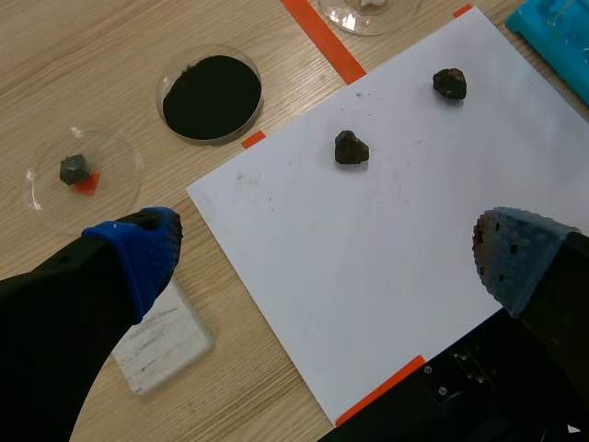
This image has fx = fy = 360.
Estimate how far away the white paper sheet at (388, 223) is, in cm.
29.0
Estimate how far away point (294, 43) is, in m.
0.32
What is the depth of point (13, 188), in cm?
29.7
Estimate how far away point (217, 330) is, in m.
0.27
